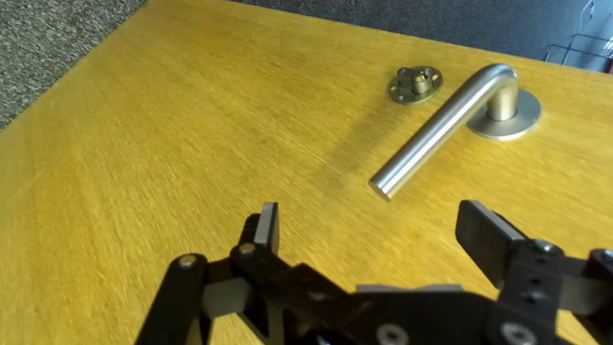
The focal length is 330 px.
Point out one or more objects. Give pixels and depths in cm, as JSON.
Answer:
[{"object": "metal lever handle", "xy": [437, 128], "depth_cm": 20.3}, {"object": "lock fitting", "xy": [415, 86], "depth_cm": 29.3}]

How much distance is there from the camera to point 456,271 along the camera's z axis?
0.21 m

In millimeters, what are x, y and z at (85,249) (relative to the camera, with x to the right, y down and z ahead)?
(-261, 94, 398)

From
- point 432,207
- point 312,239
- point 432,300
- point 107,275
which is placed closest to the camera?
point 432,300

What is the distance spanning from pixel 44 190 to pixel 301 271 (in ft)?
2.03

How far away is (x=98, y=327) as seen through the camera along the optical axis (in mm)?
317

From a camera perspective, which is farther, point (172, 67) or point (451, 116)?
point (172, 67)

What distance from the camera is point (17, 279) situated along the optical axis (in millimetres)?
434

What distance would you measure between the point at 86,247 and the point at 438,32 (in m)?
1.91

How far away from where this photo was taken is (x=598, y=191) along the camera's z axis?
0.20 metres

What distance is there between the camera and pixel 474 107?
206 mm

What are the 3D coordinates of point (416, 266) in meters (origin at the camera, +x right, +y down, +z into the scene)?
(0.077, 0.063, 0.220)

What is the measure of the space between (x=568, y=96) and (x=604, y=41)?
255.3cm

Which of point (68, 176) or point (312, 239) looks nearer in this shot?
point (312, 239)

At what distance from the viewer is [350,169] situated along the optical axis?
28.8cm

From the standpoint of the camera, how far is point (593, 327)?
10.8cm

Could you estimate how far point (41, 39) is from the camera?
0.83 m

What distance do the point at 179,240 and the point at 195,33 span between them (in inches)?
17.99
